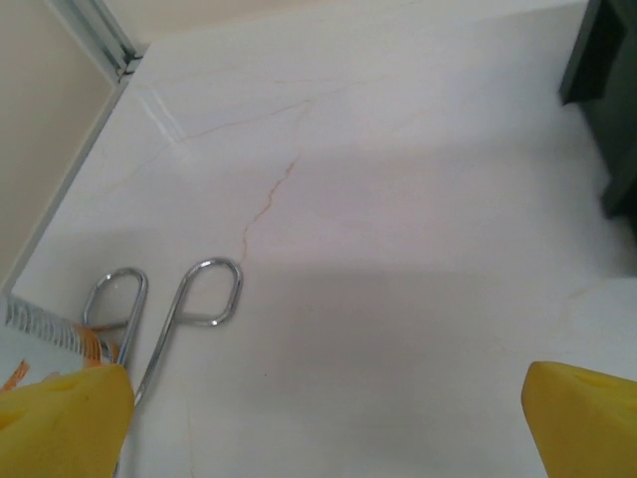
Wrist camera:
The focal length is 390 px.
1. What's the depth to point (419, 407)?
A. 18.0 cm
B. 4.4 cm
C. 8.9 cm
A
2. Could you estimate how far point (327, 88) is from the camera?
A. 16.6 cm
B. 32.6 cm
B
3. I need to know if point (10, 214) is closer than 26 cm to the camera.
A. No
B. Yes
A
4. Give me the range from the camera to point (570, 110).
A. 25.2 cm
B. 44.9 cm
A
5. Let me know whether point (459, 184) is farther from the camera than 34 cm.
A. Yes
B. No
B
